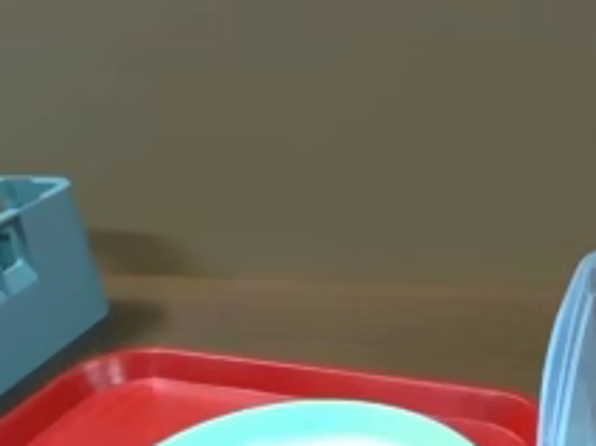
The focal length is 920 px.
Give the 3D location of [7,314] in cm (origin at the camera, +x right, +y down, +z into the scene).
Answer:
(-17.5, 5.6, 55.7)

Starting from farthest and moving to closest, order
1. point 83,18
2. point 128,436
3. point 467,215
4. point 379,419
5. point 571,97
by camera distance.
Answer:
point 83,18 > point 467,215 > point 571,97 > point 128,436 > point 379,419

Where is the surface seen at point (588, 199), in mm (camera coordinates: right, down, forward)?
(185, -15, 579)

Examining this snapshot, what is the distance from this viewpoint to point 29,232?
57.4 cm

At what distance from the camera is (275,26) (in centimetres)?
61.8

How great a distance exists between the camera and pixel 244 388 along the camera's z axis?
1.733 feet

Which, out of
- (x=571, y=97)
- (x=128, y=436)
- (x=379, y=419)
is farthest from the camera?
(x=571, y=97)

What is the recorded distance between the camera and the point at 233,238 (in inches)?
27.09

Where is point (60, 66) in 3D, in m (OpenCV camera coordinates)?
(-0.173, -0.114, 0.691)

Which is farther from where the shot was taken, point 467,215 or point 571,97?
point 467,215

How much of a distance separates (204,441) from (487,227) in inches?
10.12

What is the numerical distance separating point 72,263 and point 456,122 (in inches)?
10.45

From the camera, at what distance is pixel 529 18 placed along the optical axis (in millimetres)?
556

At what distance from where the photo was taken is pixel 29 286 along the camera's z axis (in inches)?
22.47

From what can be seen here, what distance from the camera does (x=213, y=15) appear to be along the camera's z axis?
24.87 inches

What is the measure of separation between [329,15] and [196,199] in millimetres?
173

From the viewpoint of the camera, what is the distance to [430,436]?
1.410ft

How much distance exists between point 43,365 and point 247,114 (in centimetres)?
21.9

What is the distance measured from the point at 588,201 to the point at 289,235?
8.36 inches

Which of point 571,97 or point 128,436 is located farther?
point 571,97

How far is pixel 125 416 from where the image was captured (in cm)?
51.6

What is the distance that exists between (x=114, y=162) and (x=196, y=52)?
11.5cm
